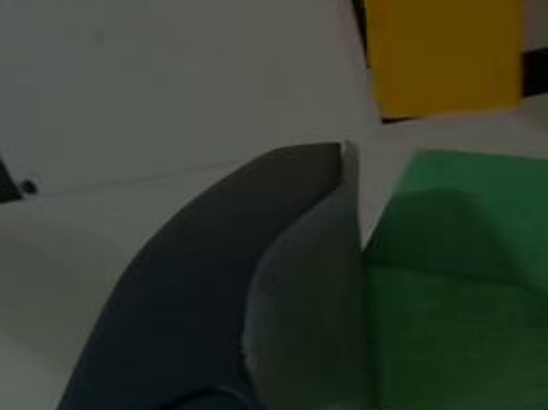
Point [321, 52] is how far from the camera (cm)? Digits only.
28.9

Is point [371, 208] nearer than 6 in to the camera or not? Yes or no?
No

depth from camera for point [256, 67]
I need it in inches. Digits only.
11.8

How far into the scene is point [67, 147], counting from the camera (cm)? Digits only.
33.6

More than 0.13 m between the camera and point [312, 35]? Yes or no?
Yes

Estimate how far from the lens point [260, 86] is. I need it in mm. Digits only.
302

